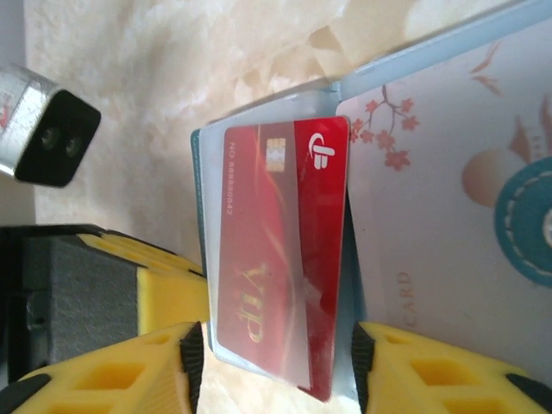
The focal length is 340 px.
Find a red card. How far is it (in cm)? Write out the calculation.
Position in the image: (261, 319)
Edge pixels: (248, 127), (264, 369)
Span in the image = √((264 - 248)² + (369 - 127)²) = 243 px
True span ≈ 8.5 cm
Distance = focal length · true span / span in the image = 340 · 8.5 / 243 = 11.9 cm
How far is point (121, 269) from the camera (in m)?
0.13
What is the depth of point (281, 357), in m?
0.11
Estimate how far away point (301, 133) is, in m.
0.10
